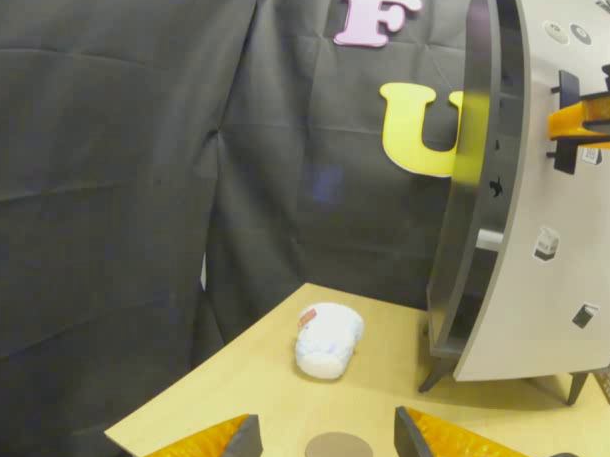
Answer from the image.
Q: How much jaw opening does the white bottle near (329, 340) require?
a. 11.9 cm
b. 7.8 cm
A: a
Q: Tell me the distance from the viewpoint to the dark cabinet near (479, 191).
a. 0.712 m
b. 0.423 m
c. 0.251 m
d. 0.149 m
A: b
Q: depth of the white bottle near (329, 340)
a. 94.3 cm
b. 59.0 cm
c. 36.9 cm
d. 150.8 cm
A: b
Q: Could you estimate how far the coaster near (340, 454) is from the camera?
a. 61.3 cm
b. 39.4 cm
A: b
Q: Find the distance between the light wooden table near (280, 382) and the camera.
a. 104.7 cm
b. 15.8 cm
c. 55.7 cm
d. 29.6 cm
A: c
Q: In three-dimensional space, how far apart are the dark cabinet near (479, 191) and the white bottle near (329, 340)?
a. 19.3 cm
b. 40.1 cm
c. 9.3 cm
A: b
